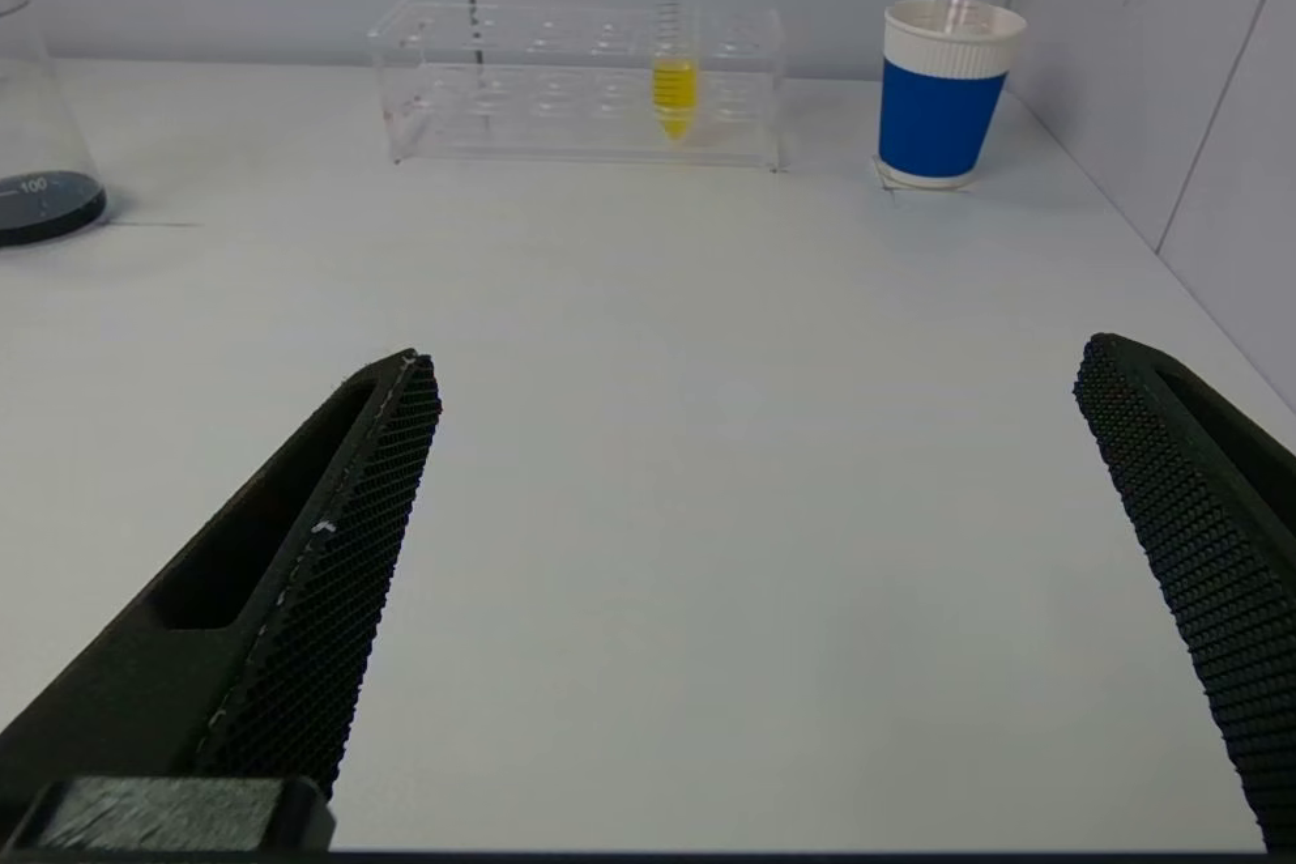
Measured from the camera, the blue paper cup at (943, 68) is 45.3 cm away.
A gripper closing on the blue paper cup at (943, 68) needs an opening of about 6.3 cm.
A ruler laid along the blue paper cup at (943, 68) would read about 9.0 cm.
